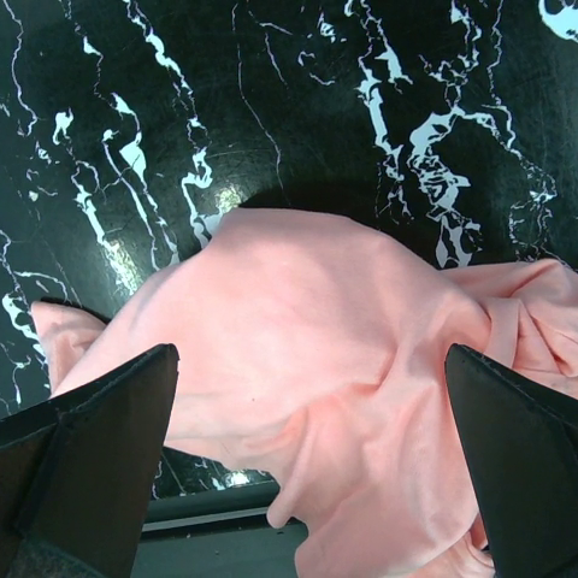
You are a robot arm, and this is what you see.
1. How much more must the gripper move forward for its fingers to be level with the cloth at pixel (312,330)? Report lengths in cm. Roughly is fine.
6 centimeters
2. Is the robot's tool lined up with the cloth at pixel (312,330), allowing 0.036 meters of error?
no
